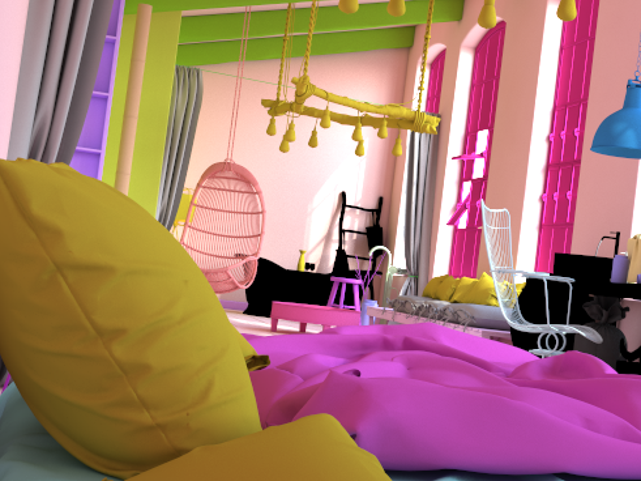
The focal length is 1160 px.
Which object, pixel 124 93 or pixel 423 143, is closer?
pixel 124 93

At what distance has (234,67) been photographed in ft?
50.8

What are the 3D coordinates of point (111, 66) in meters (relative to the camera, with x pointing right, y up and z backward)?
(-1.74, 1.46, -10.00)

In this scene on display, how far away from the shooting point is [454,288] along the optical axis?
1164 centimetres

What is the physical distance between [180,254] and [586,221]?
7827mm

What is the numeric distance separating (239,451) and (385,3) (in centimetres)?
1210

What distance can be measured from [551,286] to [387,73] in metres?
7.79

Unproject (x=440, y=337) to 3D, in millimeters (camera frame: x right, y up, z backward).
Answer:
(407, -330, -3901)

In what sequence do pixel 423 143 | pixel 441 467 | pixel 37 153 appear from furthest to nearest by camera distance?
pixel 423 143
pixel 37 153
pixel 441 467

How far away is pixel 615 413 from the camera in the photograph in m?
2.80

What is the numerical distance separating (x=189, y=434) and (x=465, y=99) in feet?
39.4

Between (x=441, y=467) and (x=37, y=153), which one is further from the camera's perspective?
(x=37, y=153)

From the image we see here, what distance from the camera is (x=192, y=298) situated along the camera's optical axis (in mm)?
2250

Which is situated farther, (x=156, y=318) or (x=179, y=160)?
(x=179, y=160)

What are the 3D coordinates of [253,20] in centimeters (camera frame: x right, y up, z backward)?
(-74, 249, -1330)

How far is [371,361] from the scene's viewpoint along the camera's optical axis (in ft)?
9.91

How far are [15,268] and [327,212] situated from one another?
13.7m

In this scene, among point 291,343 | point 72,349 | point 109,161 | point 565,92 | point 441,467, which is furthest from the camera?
point 109,161

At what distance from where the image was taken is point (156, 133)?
12027 mm

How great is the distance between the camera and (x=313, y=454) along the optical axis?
1.97 metres

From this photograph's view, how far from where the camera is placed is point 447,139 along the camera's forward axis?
1382cm

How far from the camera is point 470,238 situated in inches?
520

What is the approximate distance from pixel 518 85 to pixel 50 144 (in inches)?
289
